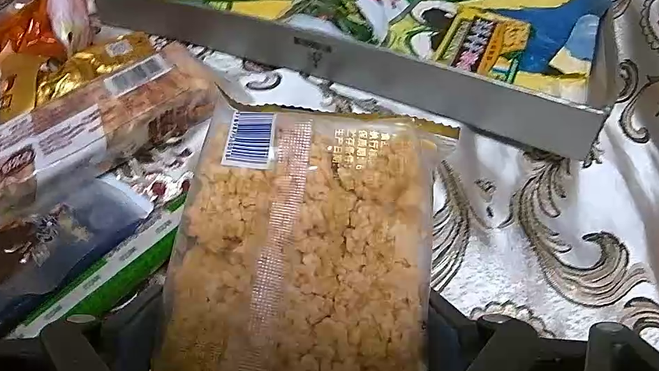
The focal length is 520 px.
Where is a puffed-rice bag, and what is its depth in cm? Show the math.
Pixel: (297, 285)
Edges: (174, 250), (428, 283)
Span in pixels = sqrt((428 - 174)**2 + (283 - 250)**2) = 256 px
Physical span ~ 6.8 cm
Distance = focal length * physical span / span in pixels = 520 * 6.8 / 256 = 13.8 cm
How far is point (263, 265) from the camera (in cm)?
13.4
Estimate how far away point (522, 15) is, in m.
0.36
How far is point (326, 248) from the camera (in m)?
0.14
